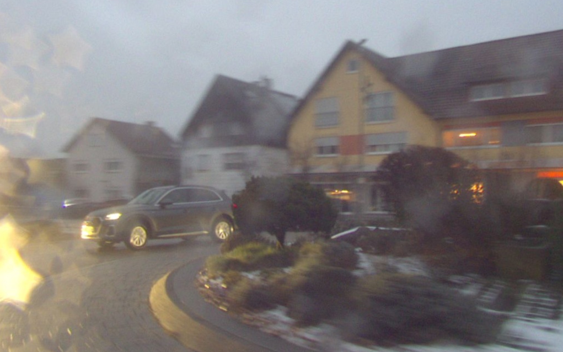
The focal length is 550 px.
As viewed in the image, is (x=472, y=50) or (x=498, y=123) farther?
(x=472, y=50)

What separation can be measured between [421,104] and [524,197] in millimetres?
30264

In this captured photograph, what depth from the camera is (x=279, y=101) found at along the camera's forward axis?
55571 mm

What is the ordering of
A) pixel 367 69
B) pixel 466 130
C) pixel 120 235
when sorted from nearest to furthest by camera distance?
pixel 120 235
pixel 466 130
pixel 367 69

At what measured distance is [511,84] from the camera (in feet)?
112

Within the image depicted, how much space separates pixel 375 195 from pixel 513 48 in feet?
43.4

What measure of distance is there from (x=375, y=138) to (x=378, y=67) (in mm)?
4662

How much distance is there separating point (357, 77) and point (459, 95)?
702 cm

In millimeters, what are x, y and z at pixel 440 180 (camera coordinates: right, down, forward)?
(1982, 51, 7129)

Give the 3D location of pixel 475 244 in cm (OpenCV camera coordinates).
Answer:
(208, 72, 617)

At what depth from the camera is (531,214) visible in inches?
269

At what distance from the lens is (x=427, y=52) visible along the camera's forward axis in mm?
42600

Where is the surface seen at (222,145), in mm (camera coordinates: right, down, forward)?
(-5254, -2551, 47883)

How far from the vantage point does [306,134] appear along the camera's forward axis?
41.7 m

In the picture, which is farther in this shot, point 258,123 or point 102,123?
point 102,123

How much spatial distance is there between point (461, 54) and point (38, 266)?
35999mm

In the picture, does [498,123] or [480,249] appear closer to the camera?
[480,249]

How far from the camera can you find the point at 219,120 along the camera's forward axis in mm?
48095

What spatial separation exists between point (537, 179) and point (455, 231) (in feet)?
3.68

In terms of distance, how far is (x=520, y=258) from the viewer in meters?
6.21

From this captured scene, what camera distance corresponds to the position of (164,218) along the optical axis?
1444cm

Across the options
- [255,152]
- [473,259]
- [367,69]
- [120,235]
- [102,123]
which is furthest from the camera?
[102,123]

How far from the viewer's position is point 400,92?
124ft
